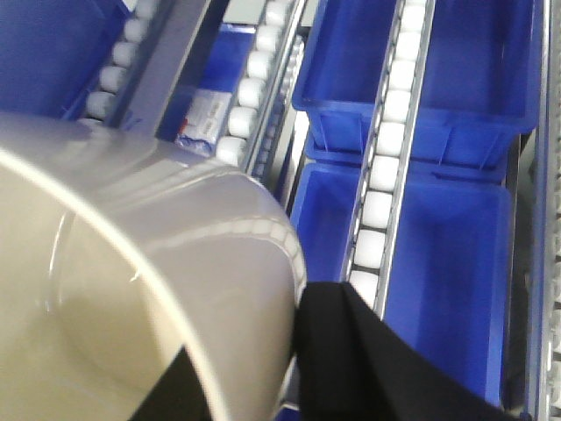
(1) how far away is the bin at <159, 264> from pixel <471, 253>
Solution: 82.0 centimeters
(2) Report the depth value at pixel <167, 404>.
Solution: 7.2 centimeters
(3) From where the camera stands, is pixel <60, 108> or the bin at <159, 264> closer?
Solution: the bin at <159, 264>
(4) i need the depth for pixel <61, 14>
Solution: 42.8 centimeters
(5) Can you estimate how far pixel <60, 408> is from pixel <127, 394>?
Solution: 2.1 centimeters
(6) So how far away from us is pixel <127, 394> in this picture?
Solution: 14.9 centimeters
